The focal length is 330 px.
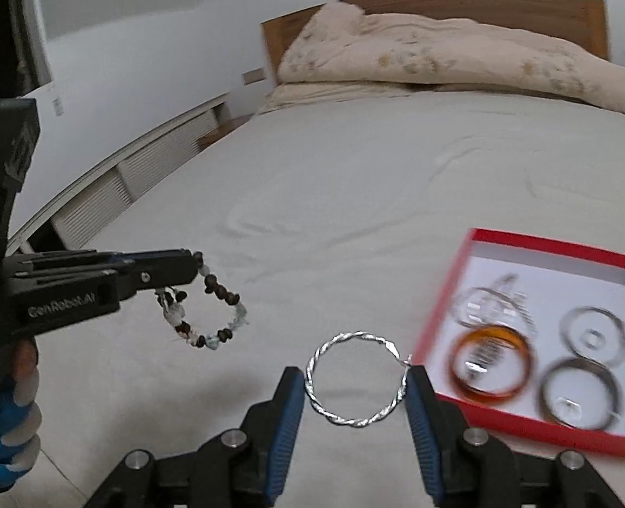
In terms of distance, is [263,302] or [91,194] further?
[91,194]

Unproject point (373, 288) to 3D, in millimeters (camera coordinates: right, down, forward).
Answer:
(66, 37, 352)

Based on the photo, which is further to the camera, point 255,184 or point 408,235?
point 255,184

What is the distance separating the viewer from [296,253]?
0.45m

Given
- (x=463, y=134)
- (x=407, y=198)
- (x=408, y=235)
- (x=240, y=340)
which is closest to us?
(x=240, y=340)

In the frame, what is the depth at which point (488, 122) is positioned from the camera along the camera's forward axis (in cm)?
74.5

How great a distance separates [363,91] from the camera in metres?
1.26

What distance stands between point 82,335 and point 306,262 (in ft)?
1.32

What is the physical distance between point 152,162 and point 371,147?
142.5 cm

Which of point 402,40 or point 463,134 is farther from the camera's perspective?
point 402,40

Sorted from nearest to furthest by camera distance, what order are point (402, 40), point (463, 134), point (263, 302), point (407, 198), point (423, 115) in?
point (263, 302) → point (407, 198) → point (463, 134) → point (423, 115) → point (402, 40)

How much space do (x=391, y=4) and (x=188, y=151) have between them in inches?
55.91

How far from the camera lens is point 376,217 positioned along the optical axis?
1.539ft

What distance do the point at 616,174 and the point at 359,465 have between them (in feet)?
2.19

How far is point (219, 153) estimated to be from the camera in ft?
3.60

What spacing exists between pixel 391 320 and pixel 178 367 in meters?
0.24

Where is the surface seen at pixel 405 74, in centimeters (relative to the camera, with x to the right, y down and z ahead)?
(34.1, -71.8, 113.4)

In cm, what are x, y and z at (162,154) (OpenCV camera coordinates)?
(-86.9, -58.0, 171.7)

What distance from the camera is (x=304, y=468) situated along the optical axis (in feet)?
0.70

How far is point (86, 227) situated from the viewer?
53.09 inches

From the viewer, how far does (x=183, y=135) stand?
1.83 m

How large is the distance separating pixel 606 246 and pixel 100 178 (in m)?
1.84

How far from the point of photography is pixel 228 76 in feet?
6.50
